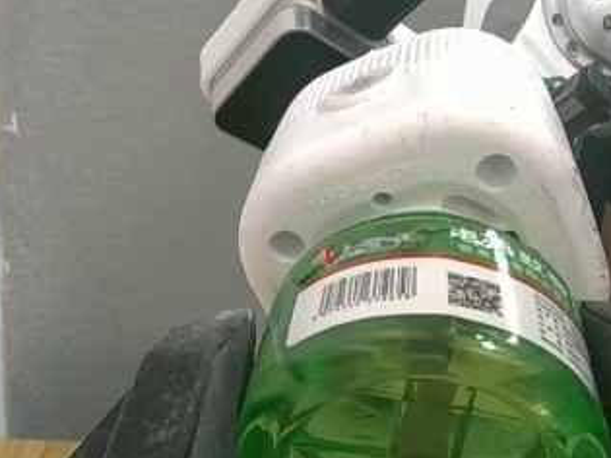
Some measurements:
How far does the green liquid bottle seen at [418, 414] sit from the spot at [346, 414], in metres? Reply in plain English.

In the real scene, the spot at [346, 414] and the green liquid bottle seen at [418, 414] are separated by 0.007m, point to point.

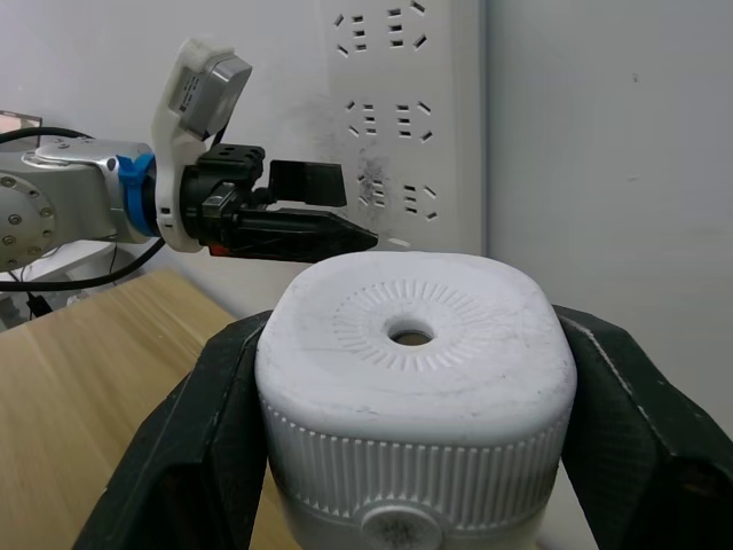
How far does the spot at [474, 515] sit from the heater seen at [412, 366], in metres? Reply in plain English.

In the real scene, the heater seen at [412, 366] and the spot at [474, 515] are separated by 0.024m, point to point.

